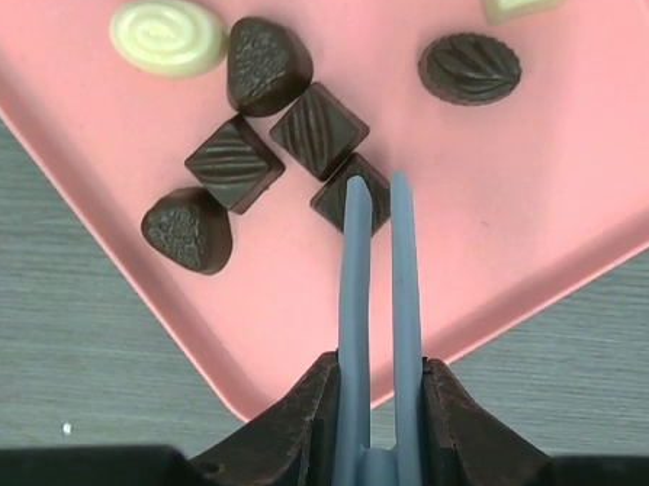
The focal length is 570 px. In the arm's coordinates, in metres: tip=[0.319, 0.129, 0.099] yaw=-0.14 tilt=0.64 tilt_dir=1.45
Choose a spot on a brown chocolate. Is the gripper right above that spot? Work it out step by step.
Brown chocolate: at (185, 225)
Where the gripper would land: (385, 372)
Offset right in the image ≈ -0.074 m
Offset up in the image ≈ 0.031 m
Image right, in the arm's axes = (cos(yaw), sin(yaw)) = (cos(-0.14), sin(-0.14)) = (0.990, -0.140)
Image up, in the arm's axes = (-sin(yaw), cos(yaw)) = (0.140, 0.990)
Move = offset right × image right + offset up × image up = -0.074 × (0.990, -0.140) + 0.031 × (0.140, 0.990) = (-0.069, 0.041) m
Target = tip + move = (0.319, 0.129) + (-0.069, 0.041) = (0.250, 0.170) m
Distance to move = √((-0.069)² + 0.041²) = 0.080 m
Lined up (within 0.02 m)? 0.080 ≥ 0.02, so no
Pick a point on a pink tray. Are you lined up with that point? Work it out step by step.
Pink tray: at (553, 182)
Where the gripper would land: (385, 372)
Offset right in the image ≈ 0.061 m
Offset up in the image ≈ 0.048 m
Image right, in the arm's axes = (cos(yaw), sin(yaw)) = (cos(-0.14), sin(-0.14)) = (0.990, -0.140)
Image up, in the arm's axes = (-sin(yaw), cos(yaw)) = (0.140, 0.990)
Move = offset right × image right + offset up × image up = 0.061 × (0.990, -0.140) + 0.048 × (0.140, 0.990) = (0.067, 0.039) m
Target = tip + move = (0.319, 0.129) + (0.067, 0.039) = (0.386, 0.168) m
Distance to move = √(0.067² + 0.039²) = 0.078 m
Lined up (within 0.02 m)? 0.078 ≥ 0.02, so no
